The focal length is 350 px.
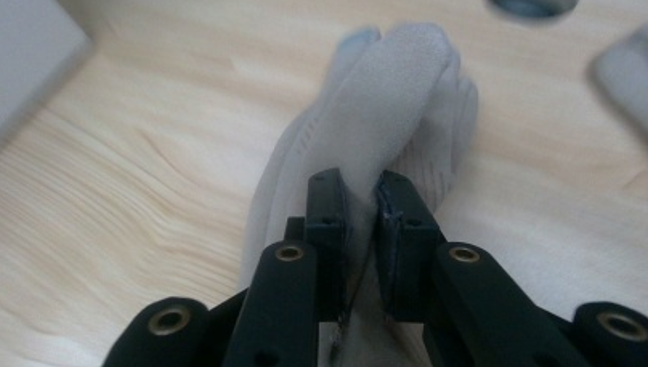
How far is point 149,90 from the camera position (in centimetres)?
19.8

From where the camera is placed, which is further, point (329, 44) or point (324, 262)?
point (329, 44)

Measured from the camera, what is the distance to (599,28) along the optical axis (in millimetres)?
185

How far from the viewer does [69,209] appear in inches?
6.65

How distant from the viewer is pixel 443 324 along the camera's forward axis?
2.69 inches

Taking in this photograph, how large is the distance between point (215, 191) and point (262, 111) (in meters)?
0.049

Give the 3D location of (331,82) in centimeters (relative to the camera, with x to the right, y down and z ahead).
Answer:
(0.4, -5.2, 18.1)

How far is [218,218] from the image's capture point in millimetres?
159

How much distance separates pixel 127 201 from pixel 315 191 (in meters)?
0.119

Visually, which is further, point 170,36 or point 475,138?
point 170,36

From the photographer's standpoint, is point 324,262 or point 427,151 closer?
point 324,262

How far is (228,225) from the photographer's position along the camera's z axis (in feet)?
0.514

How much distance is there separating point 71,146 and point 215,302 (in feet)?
0.409

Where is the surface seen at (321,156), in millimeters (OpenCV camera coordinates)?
(-1, -9, 119)

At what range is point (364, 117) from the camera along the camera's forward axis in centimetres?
11.6

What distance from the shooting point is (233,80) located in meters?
0.195

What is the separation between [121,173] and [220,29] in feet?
0.349

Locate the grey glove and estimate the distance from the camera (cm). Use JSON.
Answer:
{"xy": [384, 112], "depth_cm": 11.4}
